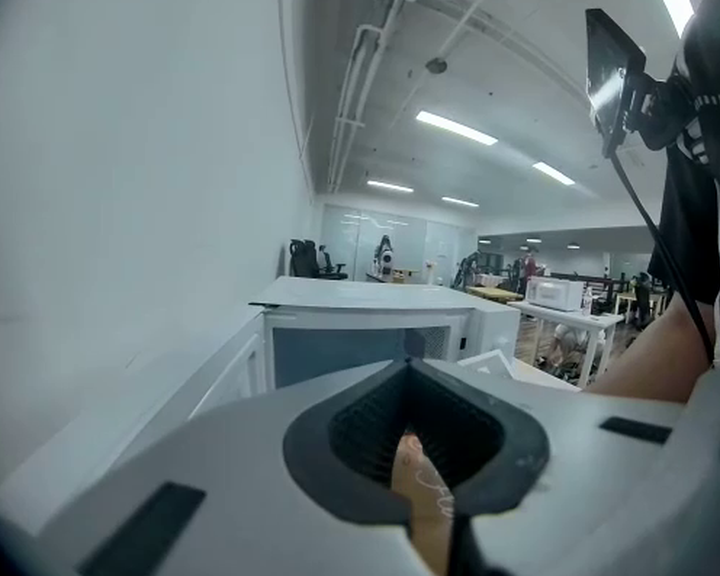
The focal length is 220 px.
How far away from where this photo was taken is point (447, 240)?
523.6cm

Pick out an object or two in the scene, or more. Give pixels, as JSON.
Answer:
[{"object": "microwave", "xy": [370, 301]}]

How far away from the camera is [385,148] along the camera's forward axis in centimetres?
441.6

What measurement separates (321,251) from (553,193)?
599.8cm

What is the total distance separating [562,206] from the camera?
11.925 ft

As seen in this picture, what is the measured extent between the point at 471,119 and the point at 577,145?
211.6 centimetres

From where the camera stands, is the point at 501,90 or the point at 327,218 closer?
the point at 501,90

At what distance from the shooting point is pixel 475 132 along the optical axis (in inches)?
80.45

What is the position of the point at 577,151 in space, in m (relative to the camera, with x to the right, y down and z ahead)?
(3.976, -2.472, 2.338)

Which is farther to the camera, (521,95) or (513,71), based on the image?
(521,95)

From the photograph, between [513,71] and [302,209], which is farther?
[302,209]

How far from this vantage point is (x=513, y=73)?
1459 mm

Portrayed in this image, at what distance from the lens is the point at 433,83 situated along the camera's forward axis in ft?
6.911

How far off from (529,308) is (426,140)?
3.889 metres

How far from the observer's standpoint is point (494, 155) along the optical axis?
3.555m

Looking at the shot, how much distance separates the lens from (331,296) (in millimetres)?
366

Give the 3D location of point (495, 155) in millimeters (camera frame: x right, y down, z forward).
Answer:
(2825, -2794, 3541)

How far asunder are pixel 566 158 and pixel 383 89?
3893 mm
